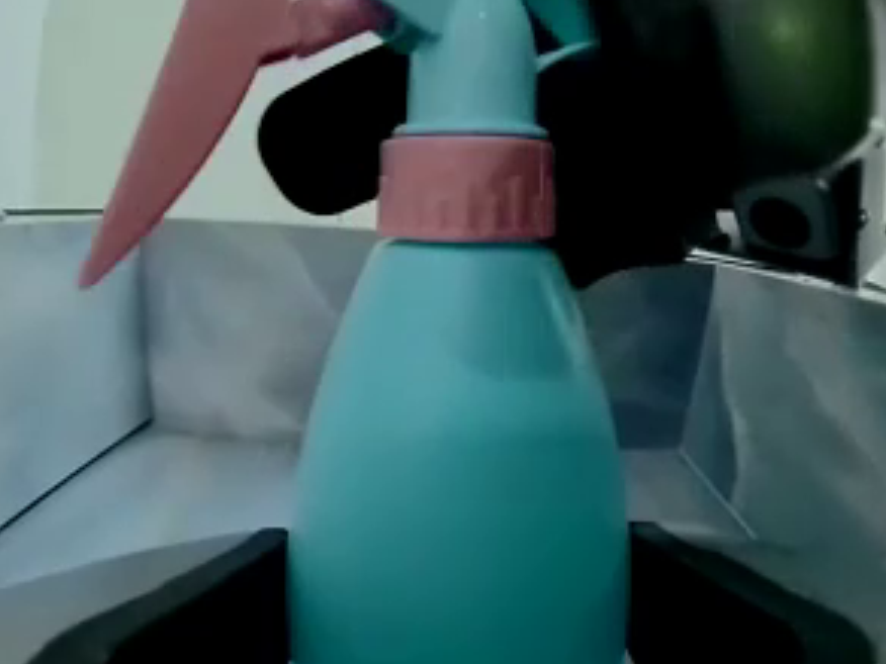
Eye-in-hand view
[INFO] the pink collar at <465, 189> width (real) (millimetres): 16
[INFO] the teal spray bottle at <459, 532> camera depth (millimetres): 60
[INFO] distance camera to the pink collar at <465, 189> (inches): 2.6
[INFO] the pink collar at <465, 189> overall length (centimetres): 2.7
